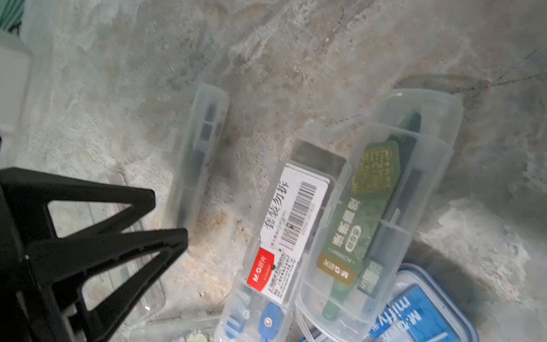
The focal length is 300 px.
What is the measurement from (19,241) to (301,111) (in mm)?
167

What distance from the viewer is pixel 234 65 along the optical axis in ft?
0.772

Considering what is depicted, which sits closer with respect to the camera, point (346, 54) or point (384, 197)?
point (384, 197)

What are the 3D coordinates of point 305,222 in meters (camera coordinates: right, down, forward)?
(0.020, 0.030, 0.182)

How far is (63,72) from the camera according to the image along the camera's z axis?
0.354m

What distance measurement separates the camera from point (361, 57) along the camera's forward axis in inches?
7.55

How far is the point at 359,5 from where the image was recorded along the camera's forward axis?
195mm

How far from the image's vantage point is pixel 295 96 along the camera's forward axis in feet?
0.689

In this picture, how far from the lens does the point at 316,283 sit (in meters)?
0.164

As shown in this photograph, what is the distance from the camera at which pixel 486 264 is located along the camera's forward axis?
154 mm

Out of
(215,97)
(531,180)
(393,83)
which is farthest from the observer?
(215,97)

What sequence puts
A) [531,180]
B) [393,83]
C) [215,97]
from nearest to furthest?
1. [531,180]
2. [393,83]
3. [215,97]

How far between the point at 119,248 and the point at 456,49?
199 millimetres

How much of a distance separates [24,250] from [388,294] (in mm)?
168

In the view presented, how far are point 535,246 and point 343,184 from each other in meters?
0.093

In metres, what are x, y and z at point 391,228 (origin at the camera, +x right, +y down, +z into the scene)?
(0.060, 0.028, 0.153)

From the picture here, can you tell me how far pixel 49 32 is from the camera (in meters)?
0.378

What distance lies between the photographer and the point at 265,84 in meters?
0.221

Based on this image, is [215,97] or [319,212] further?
[215,97]

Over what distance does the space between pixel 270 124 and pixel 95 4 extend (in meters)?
0.265

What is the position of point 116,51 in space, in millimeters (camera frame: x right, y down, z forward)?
(-162, -113, 308)

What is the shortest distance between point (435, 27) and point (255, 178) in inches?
5.33

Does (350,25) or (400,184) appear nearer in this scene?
(400,184)
